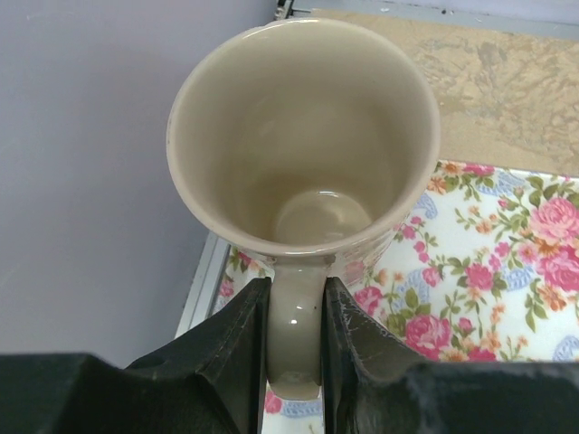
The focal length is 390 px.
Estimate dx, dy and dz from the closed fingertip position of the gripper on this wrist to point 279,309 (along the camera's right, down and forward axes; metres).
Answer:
(-0.006, 0.002, -0.028)

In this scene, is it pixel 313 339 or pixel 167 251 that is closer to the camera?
pixel 313 339

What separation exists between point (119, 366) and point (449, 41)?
1.094 feet

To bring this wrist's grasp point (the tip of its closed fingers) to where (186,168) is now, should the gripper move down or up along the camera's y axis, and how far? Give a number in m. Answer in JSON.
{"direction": "up", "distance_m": 0.043}

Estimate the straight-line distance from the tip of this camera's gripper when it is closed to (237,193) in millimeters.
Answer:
55

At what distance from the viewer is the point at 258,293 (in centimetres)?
12.3

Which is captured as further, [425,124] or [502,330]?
[502,330]

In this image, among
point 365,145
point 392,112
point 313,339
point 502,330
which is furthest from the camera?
point 502,330

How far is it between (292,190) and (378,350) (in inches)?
5.38

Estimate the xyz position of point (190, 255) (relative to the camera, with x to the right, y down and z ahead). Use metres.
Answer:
(-0.072, 0.028, 0.292)

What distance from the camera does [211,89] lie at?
149 mm

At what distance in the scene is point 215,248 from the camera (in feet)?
0.937

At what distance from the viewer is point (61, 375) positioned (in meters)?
0.035

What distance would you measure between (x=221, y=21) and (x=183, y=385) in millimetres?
278

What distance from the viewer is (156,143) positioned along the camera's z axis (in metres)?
0.232

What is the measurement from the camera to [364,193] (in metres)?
0.193

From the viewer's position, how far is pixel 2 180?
15.0 centimetres

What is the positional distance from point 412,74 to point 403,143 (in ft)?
0.085

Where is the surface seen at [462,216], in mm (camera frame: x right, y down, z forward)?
(115, 0, 251)

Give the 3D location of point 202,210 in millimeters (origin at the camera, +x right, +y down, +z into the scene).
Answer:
(-28, -2, 126)

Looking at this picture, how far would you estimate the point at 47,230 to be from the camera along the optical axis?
6.79 inches

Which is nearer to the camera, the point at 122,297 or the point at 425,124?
the point at 425,124

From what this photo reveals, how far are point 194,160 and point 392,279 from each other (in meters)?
0.153

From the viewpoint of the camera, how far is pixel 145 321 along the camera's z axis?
0.252 metres

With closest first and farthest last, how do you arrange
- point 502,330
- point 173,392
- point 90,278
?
point 173,392 → point 90,278 → point 502,330

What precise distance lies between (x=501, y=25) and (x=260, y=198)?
26.9cm

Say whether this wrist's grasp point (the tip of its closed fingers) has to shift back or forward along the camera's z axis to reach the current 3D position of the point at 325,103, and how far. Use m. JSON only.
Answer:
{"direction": "forward", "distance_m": 0.020}
